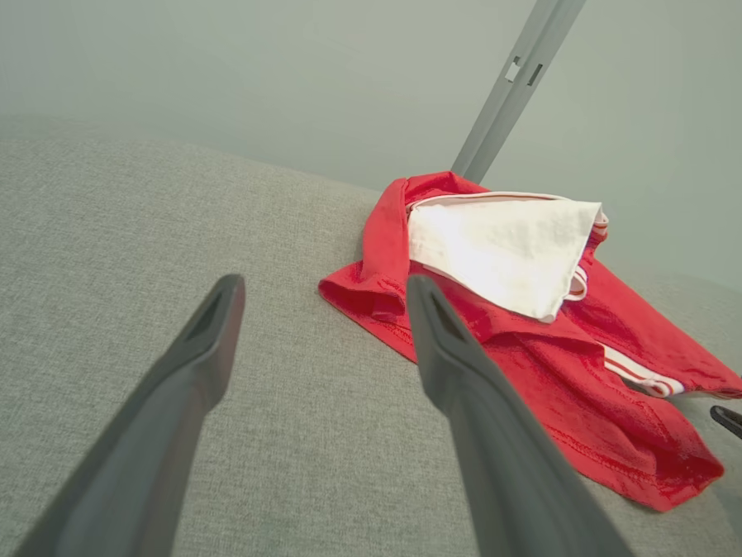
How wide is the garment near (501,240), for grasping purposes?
113 mm
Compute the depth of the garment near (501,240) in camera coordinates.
288 mm
